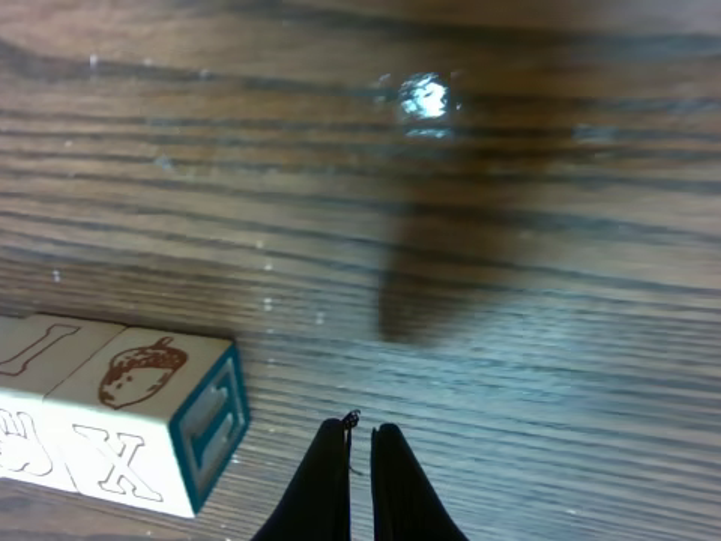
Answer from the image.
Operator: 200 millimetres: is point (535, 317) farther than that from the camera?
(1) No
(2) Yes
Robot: 1
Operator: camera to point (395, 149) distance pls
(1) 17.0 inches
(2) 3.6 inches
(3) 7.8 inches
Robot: 2
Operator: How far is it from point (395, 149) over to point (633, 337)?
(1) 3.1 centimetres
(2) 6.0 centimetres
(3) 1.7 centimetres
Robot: 2
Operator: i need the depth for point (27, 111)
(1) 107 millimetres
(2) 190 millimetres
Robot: 1
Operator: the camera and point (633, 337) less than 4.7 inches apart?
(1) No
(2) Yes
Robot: 2
